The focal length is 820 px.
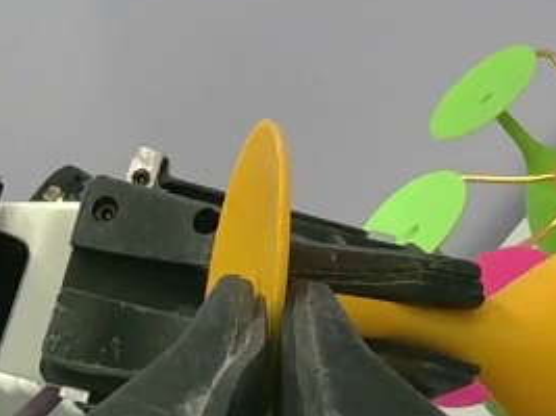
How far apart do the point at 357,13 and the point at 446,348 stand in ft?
2.637

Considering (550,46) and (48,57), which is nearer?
(48,57)

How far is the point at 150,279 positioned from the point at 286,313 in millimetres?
113

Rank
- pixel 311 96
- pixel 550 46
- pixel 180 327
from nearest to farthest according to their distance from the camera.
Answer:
pixel 180 327 < pixel 311 96 < pixel 550 46

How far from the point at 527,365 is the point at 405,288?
1.08 inches

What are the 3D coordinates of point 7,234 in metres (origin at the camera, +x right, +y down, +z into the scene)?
(-0.082, 0.008, 0.250)

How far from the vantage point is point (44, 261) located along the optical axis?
0.252m

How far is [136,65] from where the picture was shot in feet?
2.794

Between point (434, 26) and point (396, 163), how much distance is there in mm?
168

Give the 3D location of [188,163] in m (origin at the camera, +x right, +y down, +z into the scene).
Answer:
(-0.097, -0.049, 0.887)

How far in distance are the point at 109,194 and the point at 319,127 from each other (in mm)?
712

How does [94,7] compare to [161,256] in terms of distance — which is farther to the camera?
[94,7]

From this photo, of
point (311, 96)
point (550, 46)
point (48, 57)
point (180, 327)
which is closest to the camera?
point (180, 327)

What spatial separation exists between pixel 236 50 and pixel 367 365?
81.4 centimetres

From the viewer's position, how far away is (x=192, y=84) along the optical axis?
87.3 cm

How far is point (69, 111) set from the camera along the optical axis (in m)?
0.836

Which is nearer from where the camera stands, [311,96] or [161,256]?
[161,256]

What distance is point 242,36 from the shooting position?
884 millimetres

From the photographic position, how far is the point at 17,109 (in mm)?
821

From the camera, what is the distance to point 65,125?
83.8 centimetres

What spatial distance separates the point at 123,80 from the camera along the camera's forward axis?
0.850 meters

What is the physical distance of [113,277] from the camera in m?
0.226

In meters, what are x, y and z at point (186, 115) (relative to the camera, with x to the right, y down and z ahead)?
(-0.098, -0.100, 0.877)
